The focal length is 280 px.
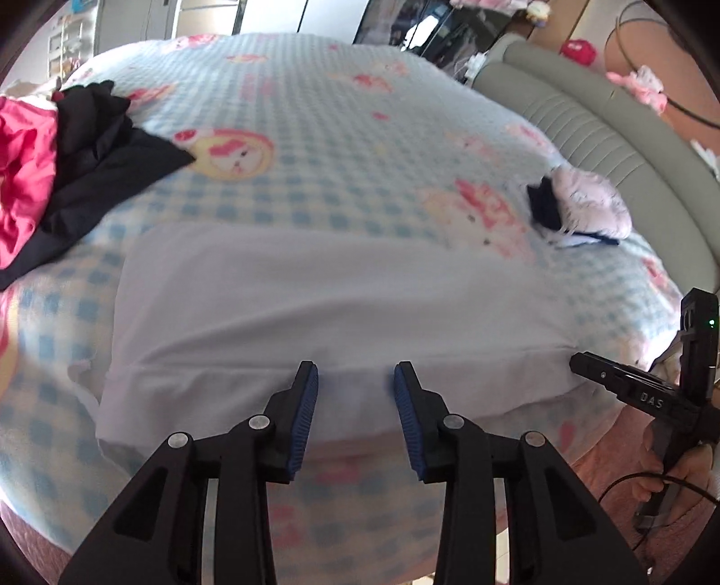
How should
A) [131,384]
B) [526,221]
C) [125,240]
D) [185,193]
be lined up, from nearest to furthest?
[131,384] < [125,240] < [185,193] < [526,221]

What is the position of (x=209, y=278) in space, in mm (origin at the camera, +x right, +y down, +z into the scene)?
(-78, -11, 136)

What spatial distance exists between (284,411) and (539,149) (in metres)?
0.862

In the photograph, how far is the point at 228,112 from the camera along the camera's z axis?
316 millimetres

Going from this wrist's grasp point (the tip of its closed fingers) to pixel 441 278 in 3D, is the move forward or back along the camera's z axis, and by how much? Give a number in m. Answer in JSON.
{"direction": "forward", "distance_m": 0.054}

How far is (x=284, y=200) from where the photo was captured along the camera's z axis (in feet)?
0.742

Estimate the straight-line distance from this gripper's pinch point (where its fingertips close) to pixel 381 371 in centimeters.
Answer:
1.4

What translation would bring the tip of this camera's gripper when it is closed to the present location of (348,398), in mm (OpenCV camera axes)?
(-2, 12, -7)

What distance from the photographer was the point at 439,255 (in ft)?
0.663

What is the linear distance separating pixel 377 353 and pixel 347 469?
0.064 metres

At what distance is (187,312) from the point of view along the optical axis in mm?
121

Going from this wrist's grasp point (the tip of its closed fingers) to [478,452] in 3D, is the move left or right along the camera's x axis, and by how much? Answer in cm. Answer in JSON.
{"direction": "right", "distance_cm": 3.4}

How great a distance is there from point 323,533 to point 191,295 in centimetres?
14.4

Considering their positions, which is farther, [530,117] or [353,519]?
[530,117]

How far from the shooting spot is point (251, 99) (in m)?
0.363

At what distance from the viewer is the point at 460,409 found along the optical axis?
0.433 feet

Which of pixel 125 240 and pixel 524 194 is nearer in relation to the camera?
pixel 125 240

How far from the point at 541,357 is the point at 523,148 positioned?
0.677 meters

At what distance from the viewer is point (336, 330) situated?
140mm

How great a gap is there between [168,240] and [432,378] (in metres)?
0.174

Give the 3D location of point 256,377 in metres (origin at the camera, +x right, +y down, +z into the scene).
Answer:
(-0.044, 0.036, 0.118)

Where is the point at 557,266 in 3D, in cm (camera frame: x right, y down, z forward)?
(29.2, -4.6, 31.6)

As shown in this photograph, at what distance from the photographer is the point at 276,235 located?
0.171m

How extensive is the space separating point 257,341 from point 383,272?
0.296 ft

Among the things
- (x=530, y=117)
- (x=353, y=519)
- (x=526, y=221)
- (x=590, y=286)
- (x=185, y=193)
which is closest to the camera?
(x=353, y=519)

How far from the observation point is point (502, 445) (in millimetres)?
66

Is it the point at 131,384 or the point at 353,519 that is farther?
the point at 353,519
